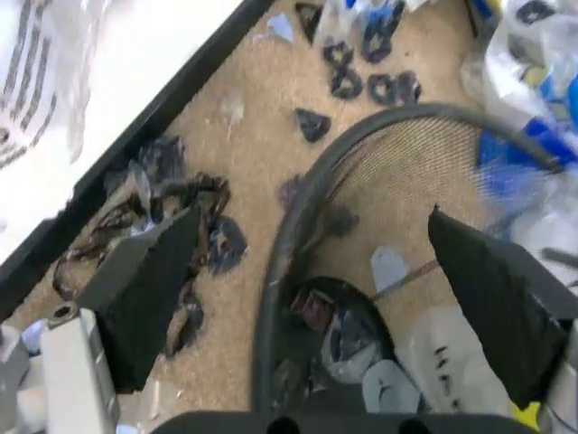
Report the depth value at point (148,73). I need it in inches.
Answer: Approximately 14in
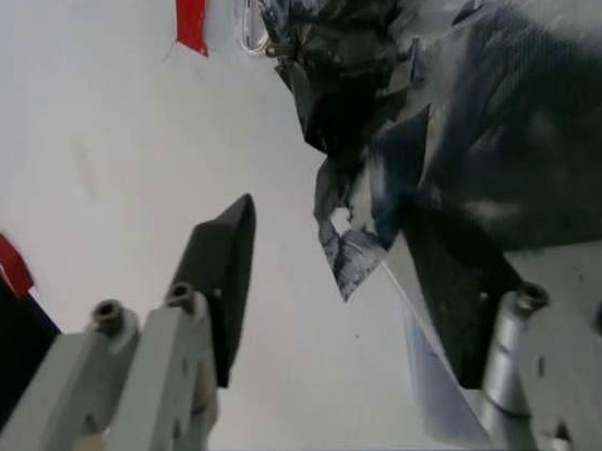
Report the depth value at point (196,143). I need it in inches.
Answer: Approximately 10in
